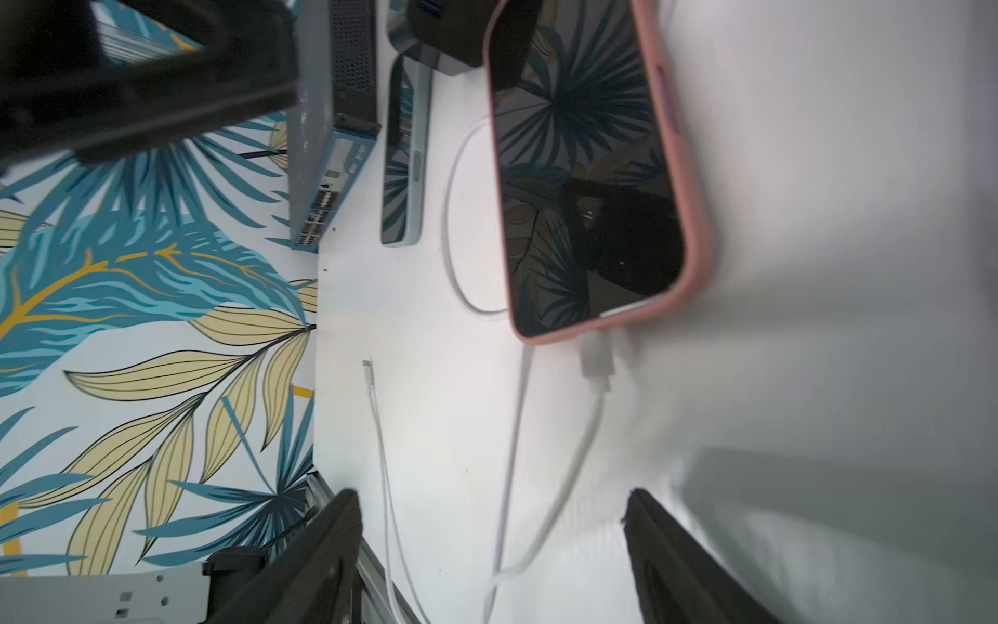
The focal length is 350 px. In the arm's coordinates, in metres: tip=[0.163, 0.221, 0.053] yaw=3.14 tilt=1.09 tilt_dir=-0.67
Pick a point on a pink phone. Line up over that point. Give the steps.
Pink phone: at (608, 239)
Spot straight below the gripper: (604, 476)
Gap right in the picture ≈ 0.016 m
Gap up in the picture ≈ 0.071 m
Picture right, in the arm's axes = (cos(yaw), sin(yaw)) = (cos(3.14), sin(3.14)) = (-1.000, 0.002)
Picture up, in the arm's axes = (-sin(yaw), cos(yaw)) = (-0.002, -1.000)
Move = gap right × picture right + gap up × picture up = 0.016 × (-1.000, 0.002) + 0.071 × (-0.002, -1.000) = (-0.016, -0.071) m
Target = tip + move = (0.163, 0.221) + (-0.016, -0.071) = (0.147, 0.150) m
Distance to move = √((-0.016)² + (-0.071)²) = 0.073 m
Lined up before the move (within 0.02 m)? 0.073 ≥ 0.02, so no
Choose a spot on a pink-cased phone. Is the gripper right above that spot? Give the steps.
Pink-cased phone: at (698, 235)
Spot straight below the gripper: (604, 476)
Gap right in the picture ≈ 0.043 m
Gap up in the picture ≈ 0.066 m
Picture right, in the arm's axes = (cos(yaw), sin(yaw)) = (cos(3.14), sin(3.14)) = (-1.000, 0.002)
Picture up, in the arm's axes = (-sin(yaw), cos(yaw)) = (-0.002, -1.000)
Move = gap right × picture right + gap up × picture up = 0.043 × (-1.000, 0.002) + 0.066 × (-0.002, -1.000) = (-0.043, -0.066) m
Target = tip + move = (0.163, 0.221) + (-0.043, -0.066) = (0.120, 0.155) m
Distance to move = √((-0.043)² + (-0.066)²) = 0.079 m
Lined up (within 0.02 m)? 0.079 ≥ 0.02, so no
